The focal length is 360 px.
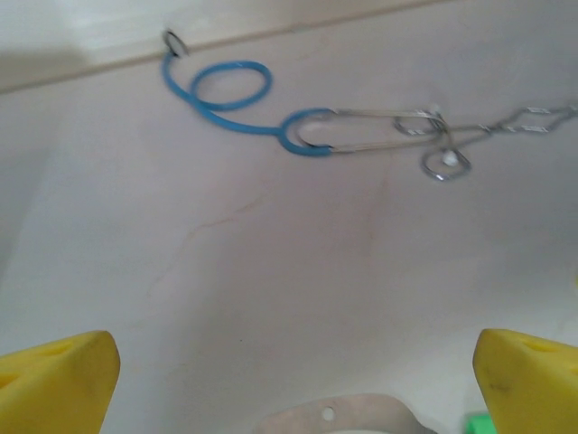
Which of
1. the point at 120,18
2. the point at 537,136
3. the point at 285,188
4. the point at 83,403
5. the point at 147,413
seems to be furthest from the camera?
the point at 120,18

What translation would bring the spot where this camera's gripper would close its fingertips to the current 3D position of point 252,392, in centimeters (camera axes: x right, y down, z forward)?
(-2.7, 8.4, 14.5)

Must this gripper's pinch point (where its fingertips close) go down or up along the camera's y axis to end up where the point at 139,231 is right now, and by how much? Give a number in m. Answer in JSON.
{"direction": "up", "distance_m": 0.022}

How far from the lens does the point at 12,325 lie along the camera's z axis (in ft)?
0.878

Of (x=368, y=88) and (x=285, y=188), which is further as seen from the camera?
(x=368, y=88)

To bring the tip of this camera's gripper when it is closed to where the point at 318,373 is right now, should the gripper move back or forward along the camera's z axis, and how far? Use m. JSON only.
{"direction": "forward", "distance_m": 0.151}

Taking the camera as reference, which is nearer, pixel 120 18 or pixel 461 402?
pixel 461 402

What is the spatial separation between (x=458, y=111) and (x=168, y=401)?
0.406 metres

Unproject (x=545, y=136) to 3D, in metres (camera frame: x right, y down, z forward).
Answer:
(0.278, -0.087, 0.381)

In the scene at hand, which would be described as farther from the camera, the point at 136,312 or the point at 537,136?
the point at 537,136

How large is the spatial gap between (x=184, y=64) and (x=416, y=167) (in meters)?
0.331

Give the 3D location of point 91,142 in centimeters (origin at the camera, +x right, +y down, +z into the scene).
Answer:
(-21.7, -8.1, 38.6)

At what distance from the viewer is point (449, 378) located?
242mm

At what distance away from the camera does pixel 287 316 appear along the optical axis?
0.269 meters

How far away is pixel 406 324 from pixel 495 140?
239 millimetres

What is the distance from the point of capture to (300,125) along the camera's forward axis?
0.394m

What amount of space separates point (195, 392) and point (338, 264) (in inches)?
5.60

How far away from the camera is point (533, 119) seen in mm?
396

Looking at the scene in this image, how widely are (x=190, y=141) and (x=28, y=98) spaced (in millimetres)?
232

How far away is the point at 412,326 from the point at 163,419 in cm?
18.4

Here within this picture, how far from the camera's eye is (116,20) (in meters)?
0.459

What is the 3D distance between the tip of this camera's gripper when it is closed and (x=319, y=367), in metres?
0.170

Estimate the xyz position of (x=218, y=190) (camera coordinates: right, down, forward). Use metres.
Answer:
(-0.069, -0.025, 0.343)

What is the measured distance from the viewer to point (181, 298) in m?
0.279

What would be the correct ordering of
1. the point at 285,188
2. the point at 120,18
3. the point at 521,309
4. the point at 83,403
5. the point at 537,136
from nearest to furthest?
the point at 83,403, the point at 521,309, the point at 285,188, the point at 537,136, the point at 120,18

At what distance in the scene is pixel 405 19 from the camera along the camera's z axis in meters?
0.535

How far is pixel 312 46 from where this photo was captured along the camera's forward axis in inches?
19.40
